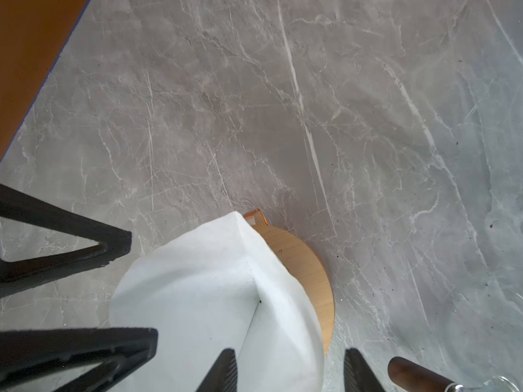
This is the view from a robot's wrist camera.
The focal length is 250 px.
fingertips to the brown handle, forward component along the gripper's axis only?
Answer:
Around 2.6 in.
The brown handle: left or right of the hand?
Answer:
Right.
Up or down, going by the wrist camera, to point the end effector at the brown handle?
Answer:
Down.
